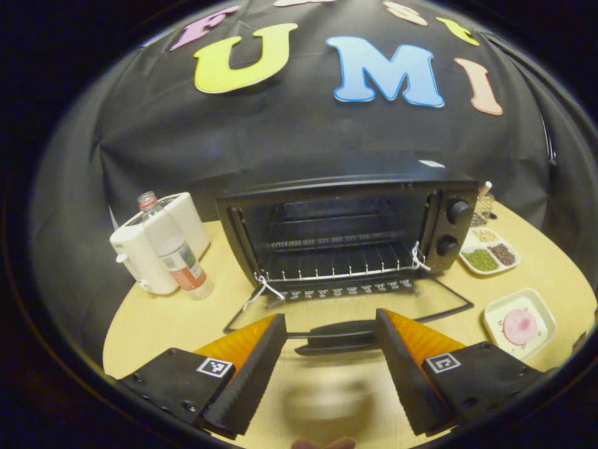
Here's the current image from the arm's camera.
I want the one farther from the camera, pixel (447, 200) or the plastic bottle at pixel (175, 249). The plastic bottle at pixel (175, 249).
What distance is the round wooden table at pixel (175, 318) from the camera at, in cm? About 29.9cm.
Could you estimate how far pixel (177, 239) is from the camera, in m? About 0.294m.
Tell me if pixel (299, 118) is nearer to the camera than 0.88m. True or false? True.
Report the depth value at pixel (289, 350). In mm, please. About 224mm.
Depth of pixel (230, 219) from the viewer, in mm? About 243mm.
